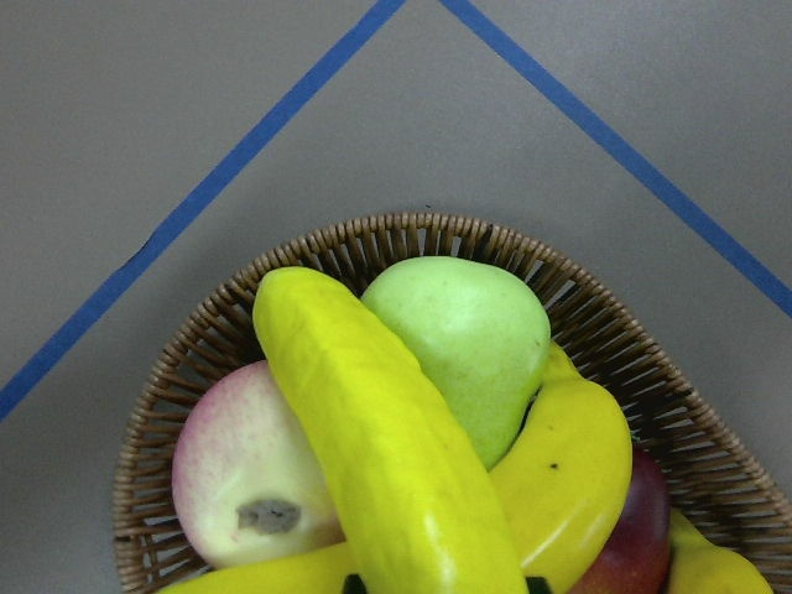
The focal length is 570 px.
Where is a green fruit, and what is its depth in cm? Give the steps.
Position in the image: (474, 324)
Edges: (418, 257), (526, 402)
Size in the image = √((526 − 418)² + (402 − 257)²) = 181 px
Actual size ≈ 6.5 cm
Depth = focal length × actual size / size in the image = 570 × 6.5 / 181 = 20.5 cm
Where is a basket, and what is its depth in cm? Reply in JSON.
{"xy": [719, 483], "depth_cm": 24.2}
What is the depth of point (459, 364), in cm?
19.5
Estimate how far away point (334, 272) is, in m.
0.239
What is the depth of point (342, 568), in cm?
16.2
